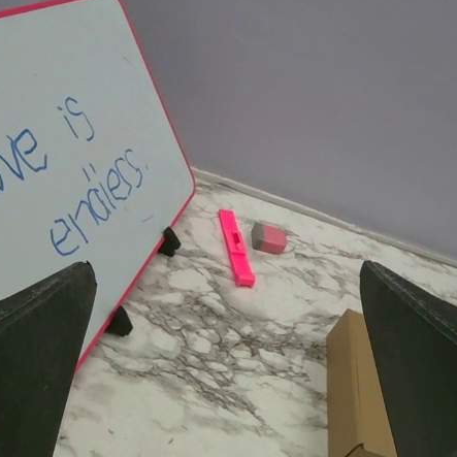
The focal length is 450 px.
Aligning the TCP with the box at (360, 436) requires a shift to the right.
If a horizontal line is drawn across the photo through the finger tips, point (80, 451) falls below it.
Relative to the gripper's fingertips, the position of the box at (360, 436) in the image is lower.
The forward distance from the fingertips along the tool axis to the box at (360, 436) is 29 mm.
